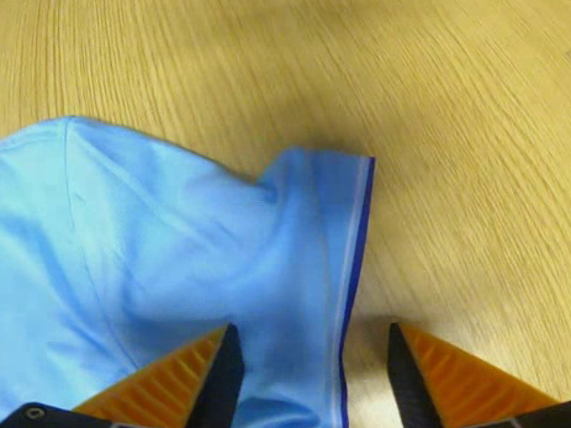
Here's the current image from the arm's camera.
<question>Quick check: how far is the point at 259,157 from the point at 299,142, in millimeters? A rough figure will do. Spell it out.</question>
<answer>seventeen millimetres</answer>
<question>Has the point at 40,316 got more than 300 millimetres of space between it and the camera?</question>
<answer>no</answer>
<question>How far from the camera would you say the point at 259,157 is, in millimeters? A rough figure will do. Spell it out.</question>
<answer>one hundred fifty-five millimetres</answer>
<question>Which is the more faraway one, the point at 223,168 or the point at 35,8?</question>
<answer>the point at 35,8</answer>
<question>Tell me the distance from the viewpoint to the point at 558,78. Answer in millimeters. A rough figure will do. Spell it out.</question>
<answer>one hundred fifty-one millimetres</answer>
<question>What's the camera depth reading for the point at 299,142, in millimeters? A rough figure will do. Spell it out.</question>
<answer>one hundred fifty-five millimetres</answer>
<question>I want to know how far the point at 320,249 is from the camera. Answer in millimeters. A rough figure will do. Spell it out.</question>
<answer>one hundred forty-four millimetres</answer>
